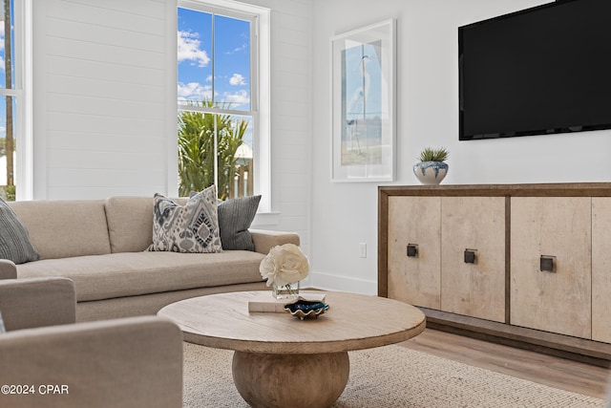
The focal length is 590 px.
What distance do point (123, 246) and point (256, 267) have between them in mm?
878

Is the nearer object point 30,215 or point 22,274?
point 22,274

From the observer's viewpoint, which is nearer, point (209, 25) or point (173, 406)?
point (173, 406)

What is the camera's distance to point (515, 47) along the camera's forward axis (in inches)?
144

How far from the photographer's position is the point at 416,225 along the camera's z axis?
3742mm

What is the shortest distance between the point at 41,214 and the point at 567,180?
3.12 m

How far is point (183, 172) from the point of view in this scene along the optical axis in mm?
4750

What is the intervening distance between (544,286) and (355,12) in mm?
2869

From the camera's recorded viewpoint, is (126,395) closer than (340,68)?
Yes

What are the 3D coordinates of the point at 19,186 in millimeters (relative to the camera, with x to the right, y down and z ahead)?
(-1927, -116, 3957)

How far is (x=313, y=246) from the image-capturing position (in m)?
5.36

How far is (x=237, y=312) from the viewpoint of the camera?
228 centimetres

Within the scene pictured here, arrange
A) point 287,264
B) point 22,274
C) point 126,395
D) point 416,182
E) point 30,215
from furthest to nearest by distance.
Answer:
1. point 416,182
2. point 30,215
3. point 22,274
4. point 287,264
5. point 126,395

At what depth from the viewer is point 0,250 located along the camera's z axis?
301cm

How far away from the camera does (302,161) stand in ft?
17.5

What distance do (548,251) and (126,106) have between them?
301cm

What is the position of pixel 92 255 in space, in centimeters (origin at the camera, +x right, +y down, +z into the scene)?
(-130, 31, 357)

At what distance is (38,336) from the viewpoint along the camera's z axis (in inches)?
42.5

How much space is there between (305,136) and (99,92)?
1.89m

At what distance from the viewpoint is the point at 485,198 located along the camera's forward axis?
3.36 m

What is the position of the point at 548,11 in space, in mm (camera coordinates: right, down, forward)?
(1437, -1135, 3473)

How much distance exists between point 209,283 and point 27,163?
158 cm

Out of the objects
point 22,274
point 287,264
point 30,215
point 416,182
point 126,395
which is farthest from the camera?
point 416,182
